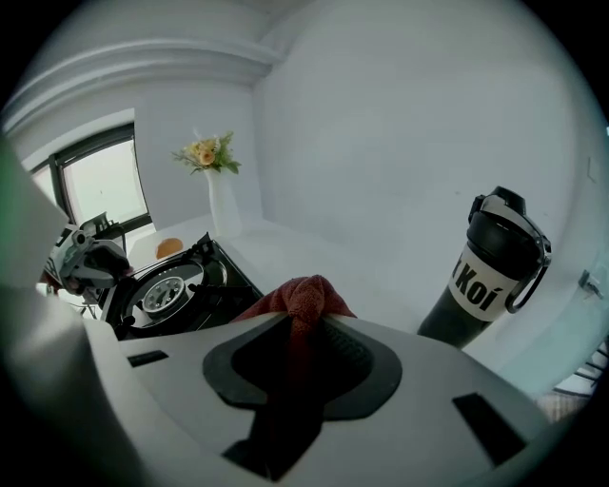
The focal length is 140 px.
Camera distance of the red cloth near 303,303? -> About 99 millimeters
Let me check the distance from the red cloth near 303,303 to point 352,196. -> About 759 millimeters
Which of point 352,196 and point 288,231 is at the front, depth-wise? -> Point 288,231
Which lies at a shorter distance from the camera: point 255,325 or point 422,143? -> Point 255,325
